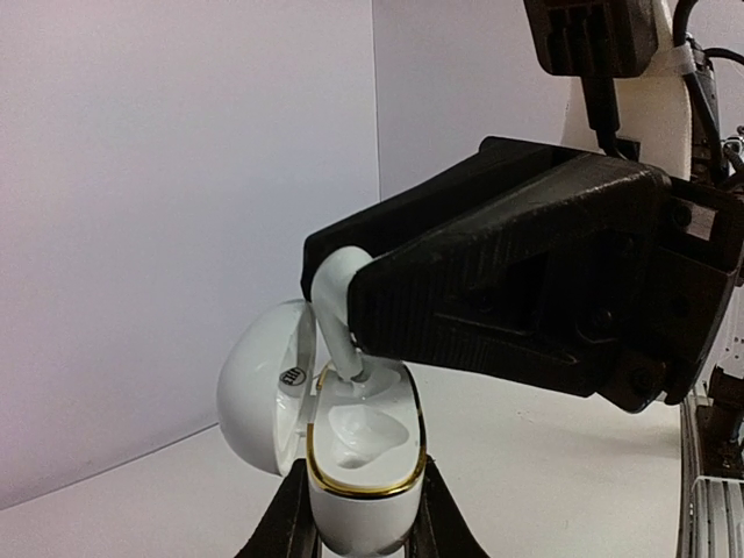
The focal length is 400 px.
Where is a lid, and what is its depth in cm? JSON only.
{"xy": [264, 383], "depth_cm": 7.9}
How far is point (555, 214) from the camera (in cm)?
7.3
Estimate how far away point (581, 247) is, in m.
0.087
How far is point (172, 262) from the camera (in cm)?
57.2
